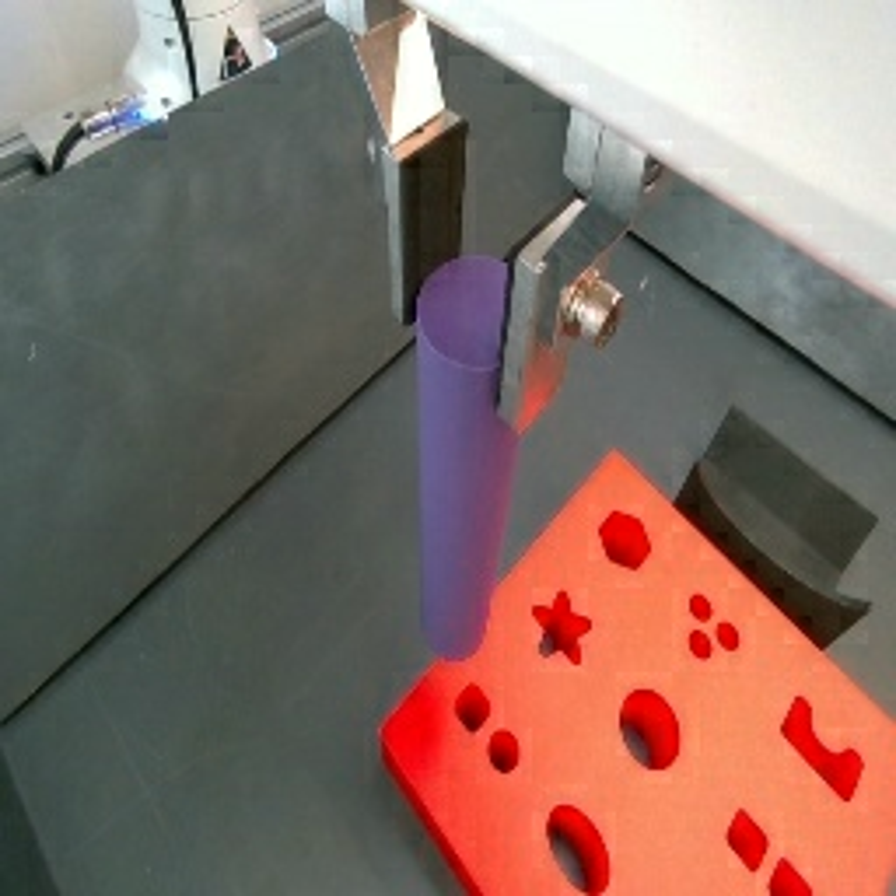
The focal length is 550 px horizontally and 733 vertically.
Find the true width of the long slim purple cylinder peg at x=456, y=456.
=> Around 3 centimeters, I'd say.
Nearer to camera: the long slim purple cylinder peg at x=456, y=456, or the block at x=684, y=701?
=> The nearer one is the long slim purple cylinder peg.
